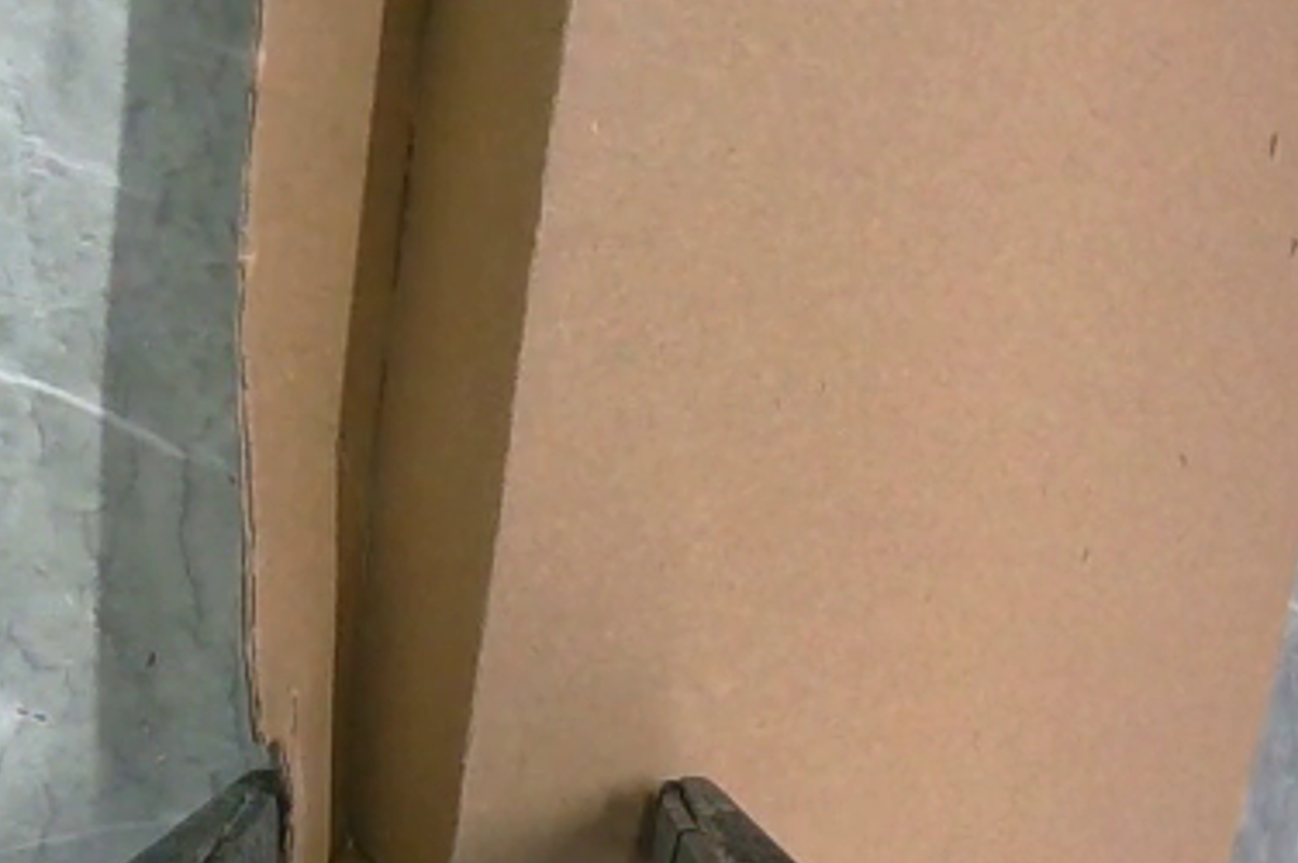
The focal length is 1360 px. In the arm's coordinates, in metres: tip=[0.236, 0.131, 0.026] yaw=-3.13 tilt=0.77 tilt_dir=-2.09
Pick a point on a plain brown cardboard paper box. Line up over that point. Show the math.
Plain brown cardboard paper box: at (812, 412)
Where the gripper would land: (498, 788)
Gap right in the picture: about 0.033 m
Gap up in the picture: about 0.041 m
Picture right, in the arm's axes = (cos(yaw), sin(yaw)) = (cos(-3.13), sin(-3.13)) = (-1.000, -0.012)
Picture up, in the arm's axes = (-sin(yaw), cos(yaw)) = (0.012, -1.000)
Move = gap right * picture right + gap up * picture up = 0.033 * (-1.000, -0.012) + 0.041 * (0.012, -1.000) = (-0.033, -0.041) m
Goal = tip + move = (0.236, 0.131) + (-0.033, -0.041) = (0.203, 0.090) m
Distance to move = sqrt((-0.033)^2 + (-0.041)^2) = 0.053 m
Lined up already (within 0.02 m)? 0.053 >= 0.02, so no
